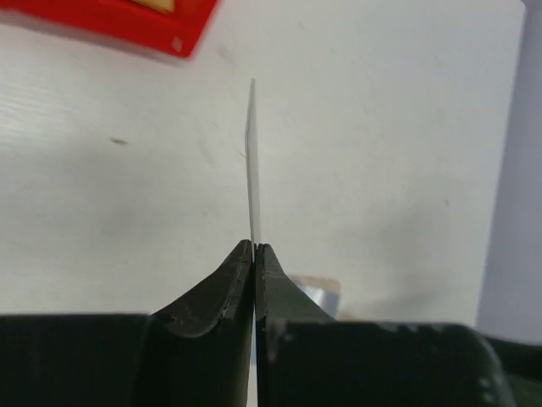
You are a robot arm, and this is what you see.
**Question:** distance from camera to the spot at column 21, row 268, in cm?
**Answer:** 27.0 cm

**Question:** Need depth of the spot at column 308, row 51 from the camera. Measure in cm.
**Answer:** 40.8 cm

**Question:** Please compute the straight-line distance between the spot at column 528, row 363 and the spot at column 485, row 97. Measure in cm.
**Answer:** 48.3 cm

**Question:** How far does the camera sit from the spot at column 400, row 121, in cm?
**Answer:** 52.6 cm

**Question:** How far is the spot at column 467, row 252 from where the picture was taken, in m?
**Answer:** 0.703 m

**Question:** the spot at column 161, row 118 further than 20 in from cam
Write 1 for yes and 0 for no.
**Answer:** 0

